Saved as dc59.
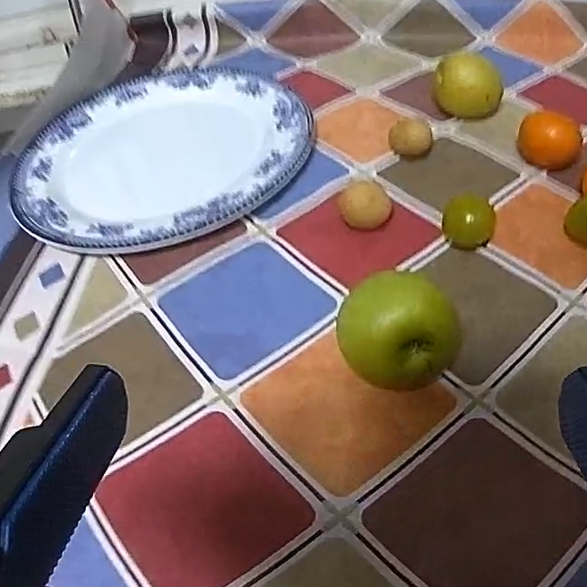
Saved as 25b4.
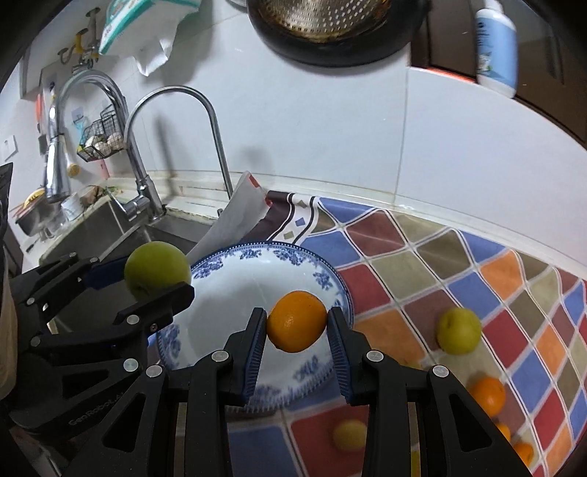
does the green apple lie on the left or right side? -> Right.
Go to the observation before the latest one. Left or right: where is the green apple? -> Right.
